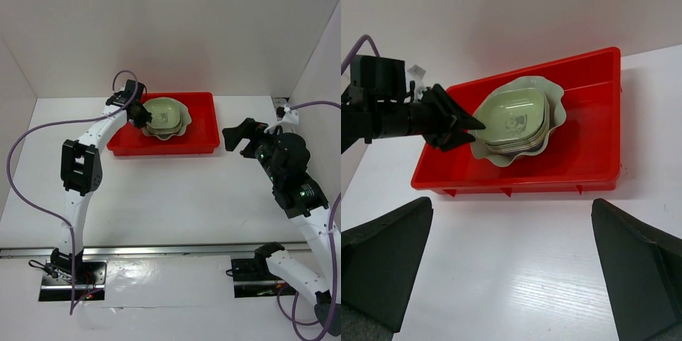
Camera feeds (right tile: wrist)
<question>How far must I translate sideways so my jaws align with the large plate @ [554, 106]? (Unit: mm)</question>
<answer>right 70 mm</answer>
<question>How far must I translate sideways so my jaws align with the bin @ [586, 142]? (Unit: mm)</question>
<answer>right 132 mm</answer>
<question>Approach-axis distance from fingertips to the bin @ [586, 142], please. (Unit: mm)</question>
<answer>roughly 314 mm</answer>
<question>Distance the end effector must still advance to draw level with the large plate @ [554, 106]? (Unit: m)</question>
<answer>roughly 0.374 m</answer>
